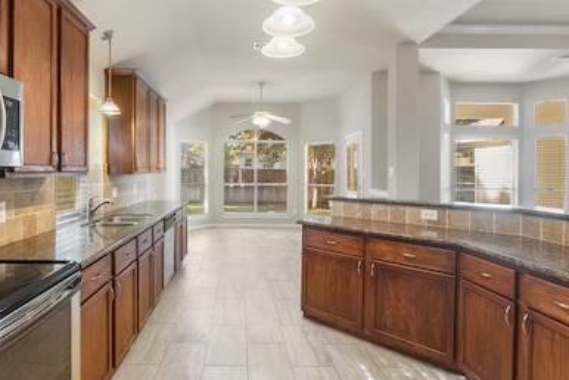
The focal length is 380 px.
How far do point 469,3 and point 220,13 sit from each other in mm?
2222

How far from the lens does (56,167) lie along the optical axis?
2052 mm

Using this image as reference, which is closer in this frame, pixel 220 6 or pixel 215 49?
pixel 220 6

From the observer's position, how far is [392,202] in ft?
11.4

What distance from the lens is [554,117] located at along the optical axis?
719cm

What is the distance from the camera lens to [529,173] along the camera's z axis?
7381 mm

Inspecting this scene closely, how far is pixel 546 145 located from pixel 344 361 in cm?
641

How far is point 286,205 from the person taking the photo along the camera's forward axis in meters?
8.55

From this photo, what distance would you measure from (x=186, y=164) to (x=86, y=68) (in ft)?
18.2

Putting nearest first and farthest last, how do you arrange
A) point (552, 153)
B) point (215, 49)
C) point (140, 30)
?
point (140, 30), point (215, 49), point (552, 153)

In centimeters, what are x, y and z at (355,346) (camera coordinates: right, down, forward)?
(51, 118, 301)

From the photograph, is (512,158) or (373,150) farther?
(512,158)

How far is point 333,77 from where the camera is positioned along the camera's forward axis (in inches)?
245

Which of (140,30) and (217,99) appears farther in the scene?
(217,99)

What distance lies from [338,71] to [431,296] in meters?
4.02

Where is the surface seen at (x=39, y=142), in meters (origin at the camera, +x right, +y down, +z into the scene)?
(-1.33, -0.26, 1.87)

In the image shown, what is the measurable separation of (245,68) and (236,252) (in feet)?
9.43

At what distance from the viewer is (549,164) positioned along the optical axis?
23.6 ft

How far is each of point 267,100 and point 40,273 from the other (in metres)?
7.07

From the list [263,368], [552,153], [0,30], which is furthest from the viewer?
[552,153]

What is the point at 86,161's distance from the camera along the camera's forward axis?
248 centimetres

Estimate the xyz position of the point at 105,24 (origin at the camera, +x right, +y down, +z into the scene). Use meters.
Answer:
(-1.49, -1.38, 2.88)

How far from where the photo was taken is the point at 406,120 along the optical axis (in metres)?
4.53
